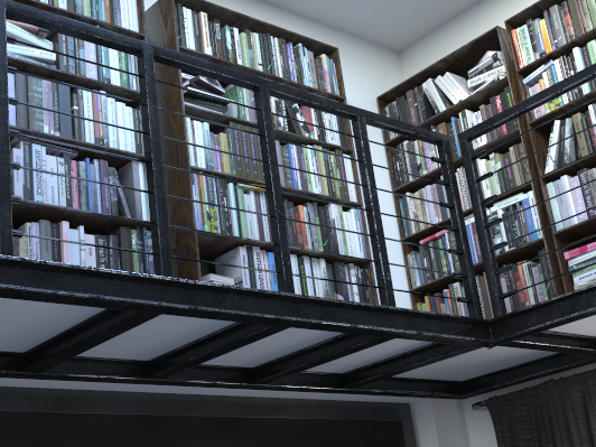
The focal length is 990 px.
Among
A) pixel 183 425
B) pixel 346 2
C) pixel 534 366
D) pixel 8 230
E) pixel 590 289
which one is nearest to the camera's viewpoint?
pixel 8 230

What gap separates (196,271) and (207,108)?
801 mm

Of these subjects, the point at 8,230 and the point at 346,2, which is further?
the point at 346,2

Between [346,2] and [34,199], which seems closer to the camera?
[34,199]

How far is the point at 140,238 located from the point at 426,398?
6.40 ft

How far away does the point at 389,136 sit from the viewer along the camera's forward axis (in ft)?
18.3

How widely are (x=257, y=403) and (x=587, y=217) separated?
172 centimetres

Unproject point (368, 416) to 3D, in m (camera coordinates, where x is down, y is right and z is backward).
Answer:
(0.95, 0.35, -4.90)

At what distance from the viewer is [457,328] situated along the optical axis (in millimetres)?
3909

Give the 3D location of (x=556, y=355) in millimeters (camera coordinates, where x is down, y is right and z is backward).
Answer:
(638, 1244, -4813)

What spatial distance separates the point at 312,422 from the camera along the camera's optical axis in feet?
15.2

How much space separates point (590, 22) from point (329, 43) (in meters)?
1.47

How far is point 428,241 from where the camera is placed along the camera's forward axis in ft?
17.1

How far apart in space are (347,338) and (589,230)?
1.45 metres

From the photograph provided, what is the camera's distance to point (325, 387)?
450 centimetres

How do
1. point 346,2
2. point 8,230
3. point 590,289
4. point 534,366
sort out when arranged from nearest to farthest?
point 8,230 < point 590,289 < point 534,366 < point 346,2

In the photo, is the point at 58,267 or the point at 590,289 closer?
the point at 58,267

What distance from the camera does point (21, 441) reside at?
363cm

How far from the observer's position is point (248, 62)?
4614 mm

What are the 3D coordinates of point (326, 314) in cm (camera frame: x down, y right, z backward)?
(31, 10, -344)

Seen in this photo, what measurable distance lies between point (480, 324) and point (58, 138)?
5.94 feet

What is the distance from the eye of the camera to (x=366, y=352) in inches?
167

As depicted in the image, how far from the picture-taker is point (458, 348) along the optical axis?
4.12 m
